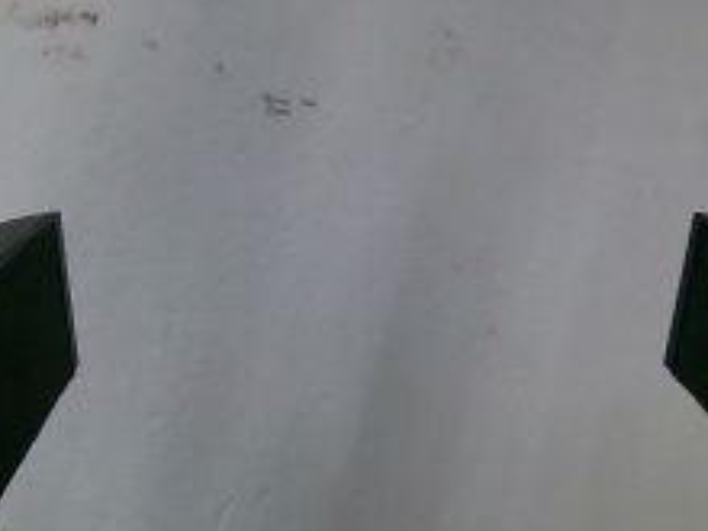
How far from point (461, 300) is point (146, 252)? (Unit: millimetres) No need to be exact.
94

What's the 3D distance point (381, 8) to point (522, 426)? (Unit: millimetres) No need to be exact.
128

Depth of point (123, 214) from the viewer? (Unit: millimetres) No need to be exact.
206

What's the depth of point (426, 259) in this frame? (Unit: millimetres) No need to be exact.
203

Depth to point (632, 246), please. (Unit: millimetres) No need to be exact.
202

